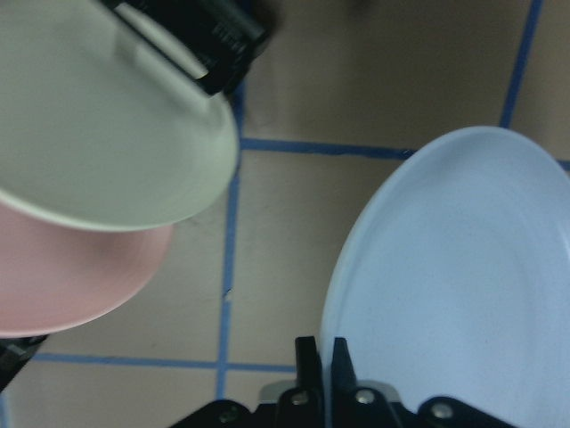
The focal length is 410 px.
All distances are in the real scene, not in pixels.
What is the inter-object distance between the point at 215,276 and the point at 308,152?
6.06 inches

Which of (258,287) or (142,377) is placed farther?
(142,377)

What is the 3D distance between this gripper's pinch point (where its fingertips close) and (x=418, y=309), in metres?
0.068

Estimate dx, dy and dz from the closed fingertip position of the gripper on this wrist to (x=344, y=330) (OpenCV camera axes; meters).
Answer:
(0.014, -0.005, 0.030)

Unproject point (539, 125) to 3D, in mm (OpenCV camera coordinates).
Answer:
(227, -81, 372)

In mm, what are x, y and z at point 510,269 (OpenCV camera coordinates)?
(115, 28, 212)

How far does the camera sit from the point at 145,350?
44.1cm

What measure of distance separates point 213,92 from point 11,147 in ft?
0.464

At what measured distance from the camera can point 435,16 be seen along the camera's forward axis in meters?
0.339

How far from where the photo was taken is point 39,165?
223 mm

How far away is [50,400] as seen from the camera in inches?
18.07

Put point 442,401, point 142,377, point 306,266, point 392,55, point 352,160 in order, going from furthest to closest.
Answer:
point 142,377, point 306,266, point 352,160, point 392,55, point 442,401

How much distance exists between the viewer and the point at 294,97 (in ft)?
1.172

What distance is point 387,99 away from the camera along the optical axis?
36.0 centimetres

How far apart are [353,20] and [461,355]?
0.872ft

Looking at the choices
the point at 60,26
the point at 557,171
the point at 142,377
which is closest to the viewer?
the point at 557,171

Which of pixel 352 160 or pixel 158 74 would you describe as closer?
pixel 158 74

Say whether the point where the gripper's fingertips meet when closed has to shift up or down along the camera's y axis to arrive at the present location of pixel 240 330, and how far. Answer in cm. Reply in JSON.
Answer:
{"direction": "down", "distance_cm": 6.3}

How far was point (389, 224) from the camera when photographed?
0.619ft

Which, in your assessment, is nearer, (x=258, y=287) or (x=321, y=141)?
(x=321, y=141)

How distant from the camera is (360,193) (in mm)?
389

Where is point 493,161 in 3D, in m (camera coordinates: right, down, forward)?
(0.095, -0.025, 0.190)

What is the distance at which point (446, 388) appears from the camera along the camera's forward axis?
21.7 centimetres

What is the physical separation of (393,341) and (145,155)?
0.647ft

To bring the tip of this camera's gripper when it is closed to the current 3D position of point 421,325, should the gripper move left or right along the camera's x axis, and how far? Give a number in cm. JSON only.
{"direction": "right", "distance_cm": 5.4}

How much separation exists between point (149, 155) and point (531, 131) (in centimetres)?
33.0

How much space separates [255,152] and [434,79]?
0.550 ft
